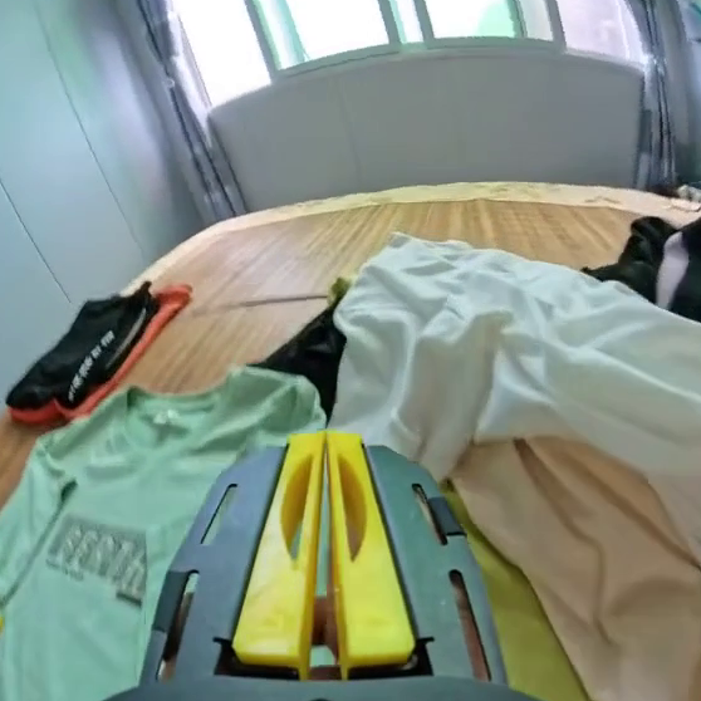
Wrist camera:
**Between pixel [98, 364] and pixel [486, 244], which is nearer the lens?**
Pixel [98, 364].

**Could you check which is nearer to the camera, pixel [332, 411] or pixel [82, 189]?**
Pixel [332, 411].

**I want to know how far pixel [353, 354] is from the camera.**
Around 34.3 cm.

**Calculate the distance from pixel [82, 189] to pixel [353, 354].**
Around 188.6 cm.

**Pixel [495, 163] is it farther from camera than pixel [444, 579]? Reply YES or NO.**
YES.

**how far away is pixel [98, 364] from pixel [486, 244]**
Around 77.4 cm.

